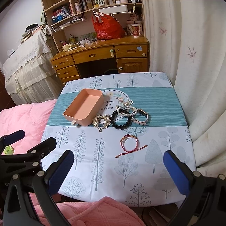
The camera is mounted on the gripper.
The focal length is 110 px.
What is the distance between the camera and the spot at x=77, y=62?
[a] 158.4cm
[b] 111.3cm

[b] 111.3cm

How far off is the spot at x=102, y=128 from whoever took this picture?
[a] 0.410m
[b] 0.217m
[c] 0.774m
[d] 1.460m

[a] 0.410m

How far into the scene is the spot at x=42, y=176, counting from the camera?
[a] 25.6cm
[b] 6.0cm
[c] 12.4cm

[b] 6.0cm

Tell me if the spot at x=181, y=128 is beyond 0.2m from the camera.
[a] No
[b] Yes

[b] Yes

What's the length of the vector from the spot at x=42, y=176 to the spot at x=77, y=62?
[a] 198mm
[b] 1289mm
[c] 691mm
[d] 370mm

[b] 1289mm

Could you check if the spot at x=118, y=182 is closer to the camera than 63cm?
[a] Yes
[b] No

[a] Yes

